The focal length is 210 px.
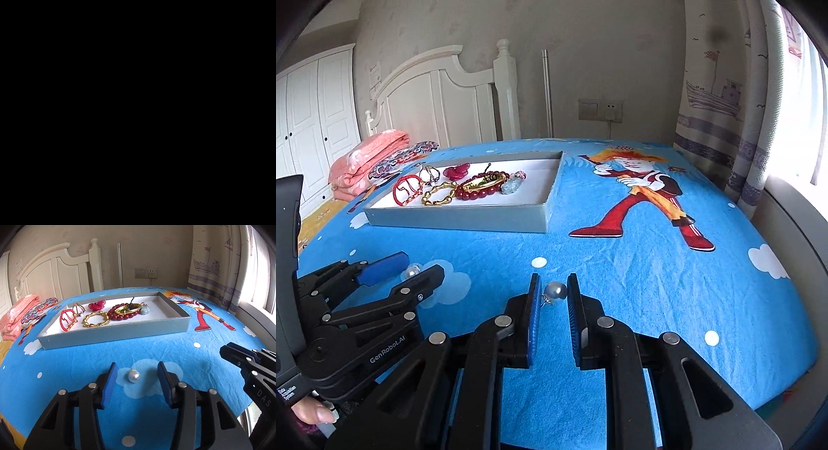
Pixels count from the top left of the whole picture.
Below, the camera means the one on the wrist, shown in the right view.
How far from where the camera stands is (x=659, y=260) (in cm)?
16.5

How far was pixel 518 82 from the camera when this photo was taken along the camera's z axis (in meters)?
0.747

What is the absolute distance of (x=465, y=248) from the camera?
19.2 centimetres

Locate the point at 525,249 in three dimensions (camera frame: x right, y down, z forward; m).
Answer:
(-0.025, 0.018, 0.187)

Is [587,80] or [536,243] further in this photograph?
[587,80]

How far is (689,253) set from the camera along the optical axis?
167mm

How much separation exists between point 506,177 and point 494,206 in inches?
4.08

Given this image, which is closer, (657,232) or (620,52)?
(657,232)

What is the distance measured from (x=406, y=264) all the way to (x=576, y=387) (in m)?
0.184

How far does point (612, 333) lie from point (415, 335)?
0.100 metres

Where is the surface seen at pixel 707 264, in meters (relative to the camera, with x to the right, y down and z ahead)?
(0.139, 0.032, 0.153)

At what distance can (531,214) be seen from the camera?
0.626 ft

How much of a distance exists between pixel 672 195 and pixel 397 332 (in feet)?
1.043

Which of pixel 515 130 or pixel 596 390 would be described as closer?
pixel 596 390

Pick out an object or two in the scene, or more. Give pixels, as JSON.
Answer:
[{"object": "white wardrobe", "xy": [314, 114]}]

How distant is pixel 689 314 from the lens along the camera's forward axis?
0.391 ft

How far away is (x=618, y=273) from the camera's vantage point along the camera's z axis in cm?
15.8

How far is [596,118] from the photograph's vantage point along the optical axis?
0.745m
